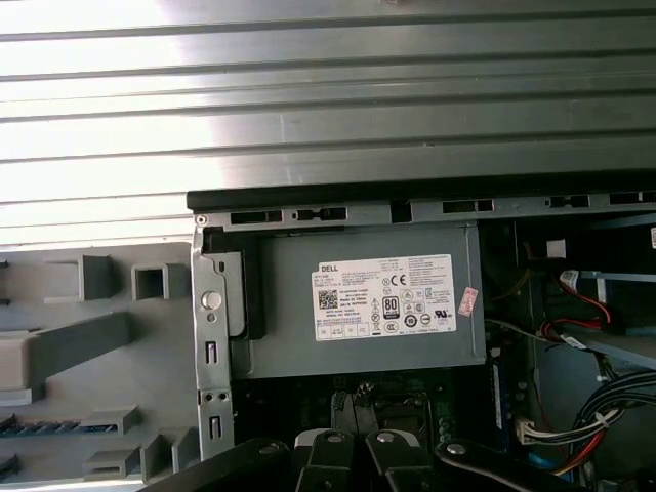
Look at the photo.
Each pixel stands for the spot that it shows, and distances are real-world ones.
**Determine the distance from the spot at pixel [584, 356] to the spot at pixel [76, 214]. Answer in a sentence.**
A string stretched from the spot at pixel [584, 356] to the spot at pixel [76, 214] would measure 49.5 cm.

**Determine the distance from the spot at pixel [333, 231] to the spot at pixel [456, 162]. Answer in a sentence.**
A string stretched from the spot at pixel [333, 231] to the spot at pixel [456, 162] would measure 21.3 cm.

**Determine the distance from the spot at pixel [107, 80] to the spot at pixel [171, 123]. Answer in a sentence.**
A string stretched from the spot at pixel [107, 80] to the spot at pixel [171, 123] would measure 7.5 cm.

